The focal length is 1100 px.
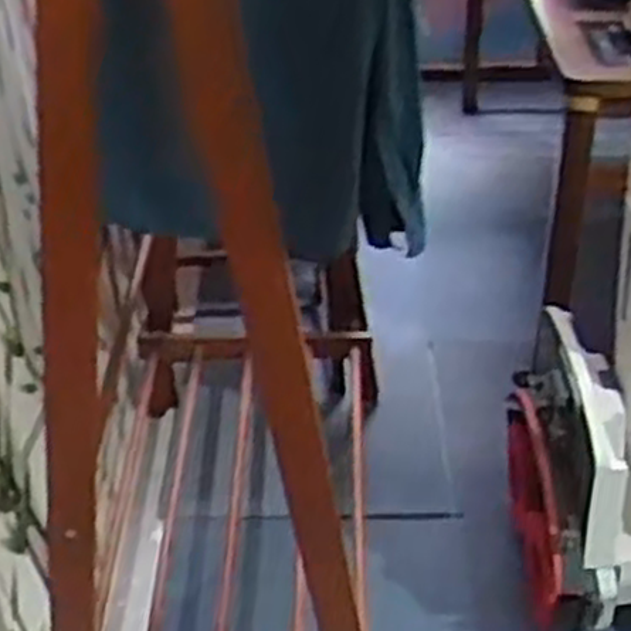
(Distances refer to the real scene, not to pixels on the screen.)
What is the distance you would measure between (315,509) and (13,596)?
0.493m

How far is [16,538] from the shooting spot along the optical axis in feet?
4.640

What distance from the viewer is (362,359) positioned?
2063mm

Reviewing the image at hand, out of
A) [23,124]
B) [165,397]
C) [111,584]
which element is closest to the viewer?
[23,124]

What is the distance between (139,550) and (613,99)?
105.9 centimetres

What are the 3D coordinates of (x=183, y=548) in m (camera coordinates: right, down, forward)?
(-0.229, 0.406, 1.920)

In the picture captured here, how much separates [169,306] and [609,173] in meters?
1.142

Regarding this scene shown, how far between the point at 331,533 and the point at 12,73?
0.751 m

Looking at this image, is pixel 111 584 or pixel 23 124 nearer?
pixel 23 124

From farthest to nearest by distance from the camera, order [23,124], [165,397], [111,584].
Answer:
[165,397] → [111,584] → [23,124]

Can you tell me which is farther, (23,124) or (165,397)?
(165,397)

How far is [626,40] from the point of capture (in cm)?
181.8

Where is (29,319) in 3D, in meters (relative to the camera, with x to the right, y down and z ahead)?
(-0.360, 0.006, 1.403)

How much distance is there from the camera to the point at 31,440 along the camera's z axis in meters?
1.427

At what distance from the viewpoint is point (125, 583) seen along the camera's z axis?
180.2 centimetres

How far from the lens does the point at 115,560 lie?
70.47 inches

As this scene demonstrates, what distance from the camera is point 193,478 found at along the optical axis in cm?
218.2

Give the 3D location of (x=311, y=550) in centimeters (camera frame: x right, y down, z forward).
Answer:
(-0.4, 25.3, 117.4)

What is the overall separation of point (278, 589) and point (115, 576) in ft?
0.901

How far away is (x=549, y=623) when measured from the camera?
169.0 centimetres

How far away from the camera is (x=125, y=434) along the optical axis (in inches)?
83.05

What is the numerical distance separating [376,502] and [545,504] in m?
0.378
